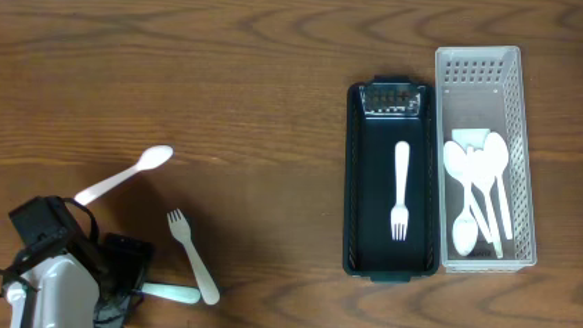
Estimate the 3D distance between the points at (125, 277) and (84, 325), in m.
0.237
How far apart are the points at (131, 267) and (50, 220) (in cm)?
13.9
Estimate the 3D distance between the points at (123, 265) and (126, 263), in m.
0.004
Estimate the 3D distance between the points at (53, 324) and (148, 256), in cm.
33.9
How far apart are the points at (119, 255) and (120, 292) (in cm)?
6.3
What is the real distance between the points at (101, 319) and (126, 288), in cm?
5.2
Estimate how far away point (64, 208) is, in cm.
71.6
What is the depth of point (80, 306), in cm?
56.4
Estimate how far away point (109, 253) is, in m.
0.797
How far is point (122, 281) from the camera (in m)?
0.756
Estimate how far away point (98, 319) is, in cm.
77.9
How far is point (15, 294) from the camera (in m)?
0.562
